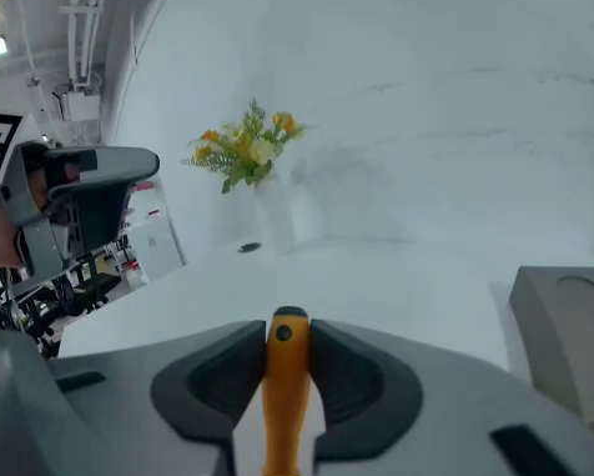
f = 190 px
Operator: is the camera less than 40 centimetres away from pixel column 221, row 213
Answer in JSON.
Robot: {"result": false}
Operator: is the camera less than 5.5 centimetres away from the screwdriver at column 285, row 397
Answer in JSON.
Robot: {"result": false}
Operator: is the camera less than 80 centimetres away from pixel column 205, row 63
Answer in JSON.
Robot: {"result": true}
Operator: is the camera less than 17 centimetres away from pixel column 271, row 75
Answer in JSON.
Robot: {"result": false}
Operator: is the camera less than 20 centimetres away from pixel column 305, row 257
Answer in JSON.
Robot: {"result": false}
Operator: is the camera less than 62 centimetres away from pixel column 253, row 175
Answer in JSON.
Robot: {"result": true}
